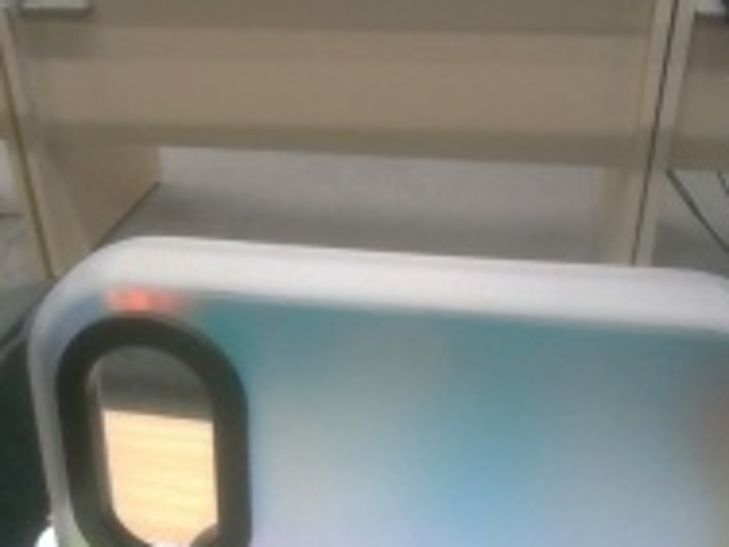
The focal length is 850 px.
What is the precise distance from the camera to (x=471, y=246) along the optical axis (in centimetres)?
195.0

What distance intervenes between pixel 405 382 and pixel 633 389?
0.02 m

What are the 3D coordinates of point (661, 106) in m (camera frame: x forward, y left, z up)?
(1.459, -0.497, 0.282)

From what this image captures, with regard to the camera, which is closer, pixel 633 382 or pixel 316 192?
pixel 633 382

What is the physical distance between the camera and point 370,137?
1.57 meters

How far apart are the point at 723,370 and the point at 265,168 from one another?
7.546ft

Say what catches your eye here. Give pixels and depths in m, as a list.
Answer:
- phone case (432, 506): 0.072 m

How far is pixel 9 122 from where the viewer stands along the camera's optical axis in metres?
1.61

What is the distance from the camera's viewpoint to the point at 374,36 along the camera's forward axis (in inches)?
57.89

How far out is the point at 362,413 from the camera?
0.07 m

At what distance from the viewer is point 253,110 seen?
1.56 meters

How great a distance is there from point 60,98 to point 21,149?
0.463 feet

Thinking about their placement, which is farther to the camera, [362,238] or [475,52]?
[362,238]

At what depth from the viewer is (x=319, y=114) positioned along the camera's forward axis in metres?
1.56

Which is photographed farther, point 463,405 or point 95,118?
point 95,118

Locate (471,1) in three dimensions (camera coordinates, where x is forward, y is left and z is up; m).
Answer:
(1.420, -0.175, 0.453)

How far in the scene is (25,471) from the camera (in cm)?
8.3
